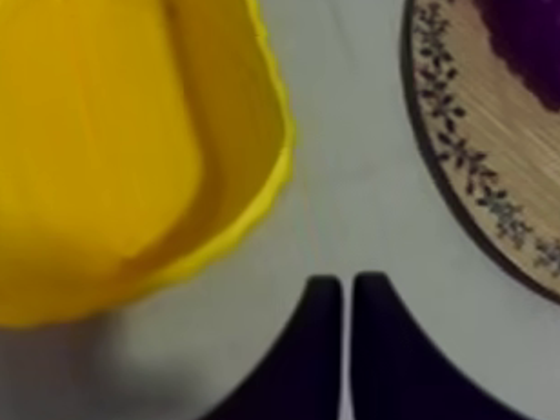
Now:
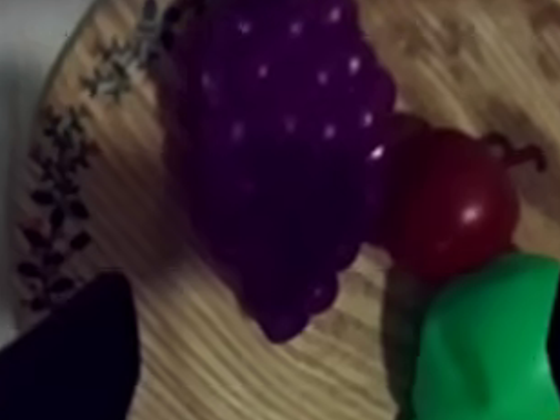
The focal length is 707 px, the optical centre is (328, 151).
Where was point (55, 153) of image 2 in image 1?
[427, 28]
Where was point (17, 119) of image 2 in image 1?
[396, 21]
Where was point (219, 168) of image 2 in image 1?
out of view
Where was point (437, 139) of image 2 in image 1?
out of view
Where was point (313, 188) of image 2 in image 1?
out of view
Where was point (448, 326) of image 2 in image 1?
out of view
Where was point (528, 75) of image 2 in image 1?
out of view
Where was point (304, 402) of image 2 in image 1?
out of view
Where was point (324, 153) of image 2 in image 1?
out of view
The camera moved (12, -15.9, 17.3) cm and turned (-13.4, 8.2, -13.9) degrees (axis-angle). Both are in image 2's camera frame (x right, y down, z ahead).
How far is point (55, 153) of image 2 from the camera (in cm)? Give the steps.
Match in image 1: (427, 28)
Lens distortion: too large to triangulate
Depth by eye ~ 22.1 cm
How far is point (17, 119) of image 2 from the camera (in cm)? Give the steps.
Match in image 1: (396, 21)
Lens distortion: too large to triangulate
Depth by eye ~ 22.6 cm
